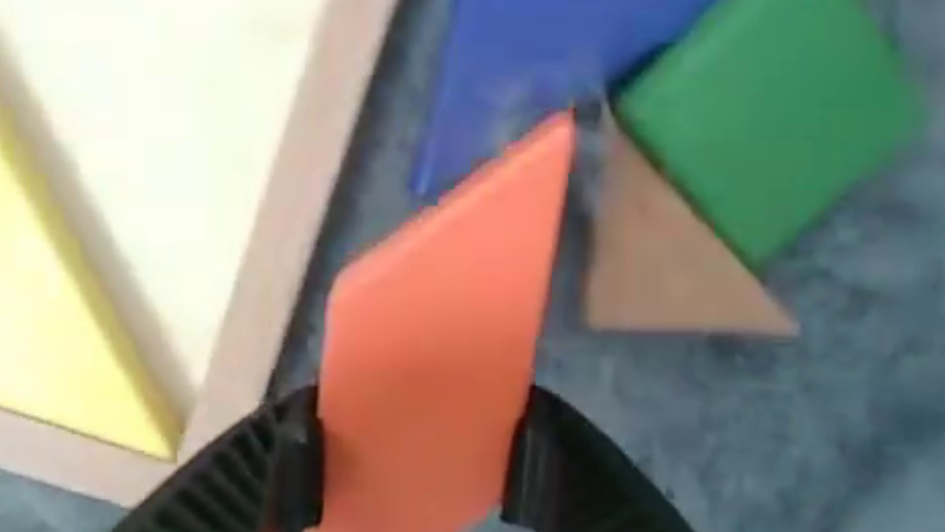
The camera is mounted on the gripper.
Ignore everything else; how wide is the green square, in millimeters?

37 mm.

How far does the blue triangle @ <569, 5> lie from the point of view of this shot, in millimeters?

134 mm.

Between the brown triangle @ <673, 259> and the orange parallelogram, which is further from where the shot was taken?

The brown triangle.

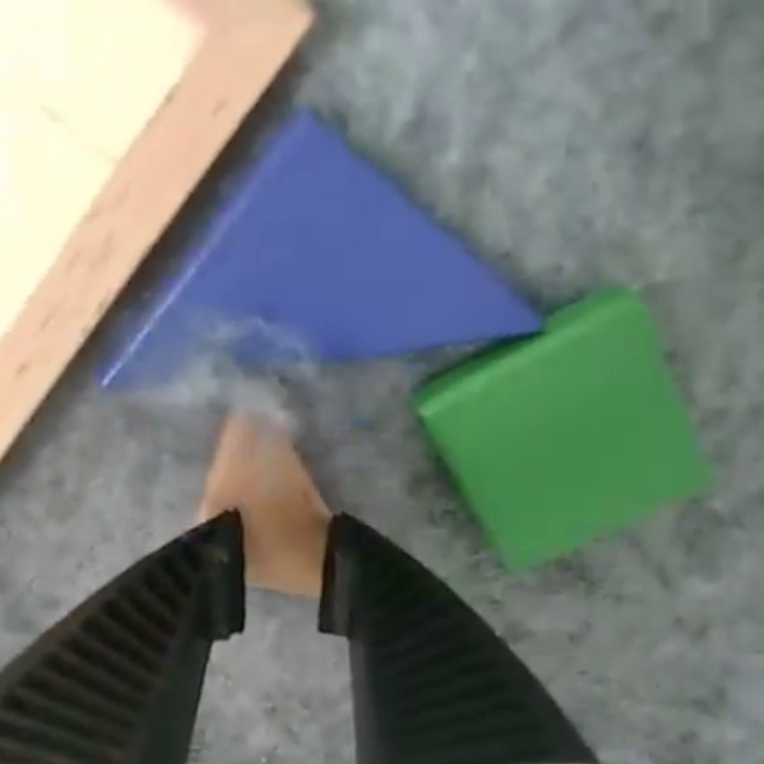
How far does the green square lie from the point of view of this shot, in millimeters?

111 mm.

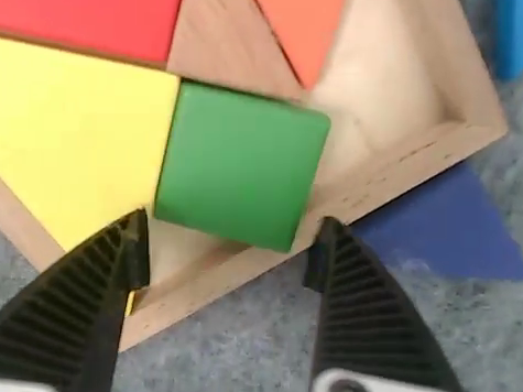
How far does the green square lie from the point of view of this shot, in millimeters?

123 mm.

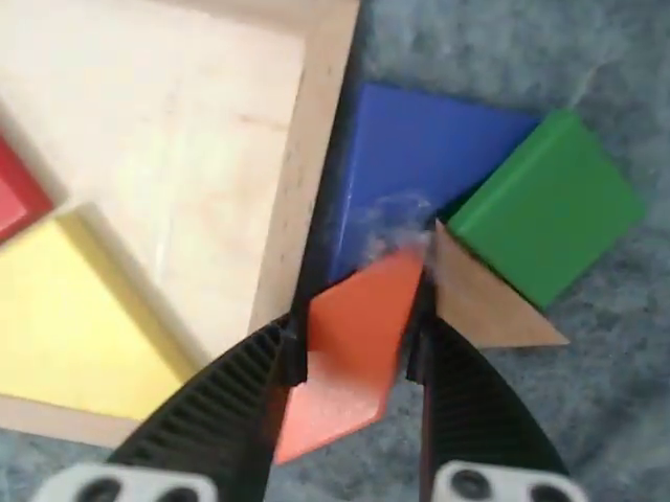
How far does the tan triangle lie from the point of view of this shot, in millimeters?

119 mm.

